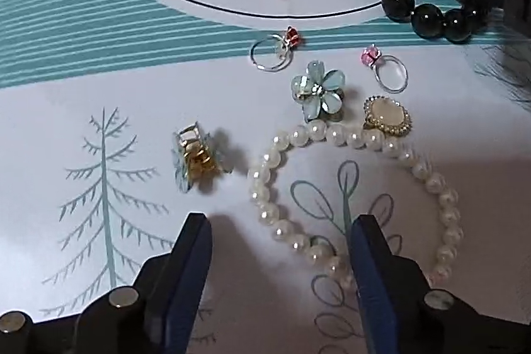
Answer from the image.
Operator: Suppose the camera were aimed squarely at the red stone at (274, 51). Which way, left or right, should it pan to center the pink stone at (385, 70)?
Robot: Right.
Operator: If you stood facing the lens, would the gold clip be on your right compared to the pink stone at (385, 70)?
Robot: Yes.
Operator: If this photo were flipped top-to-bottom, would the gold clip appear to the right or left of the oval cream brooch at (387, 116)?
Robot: Left.
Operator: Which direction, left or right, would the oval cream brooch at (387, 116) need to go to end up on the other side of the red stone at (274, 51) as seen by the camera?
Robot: Left.
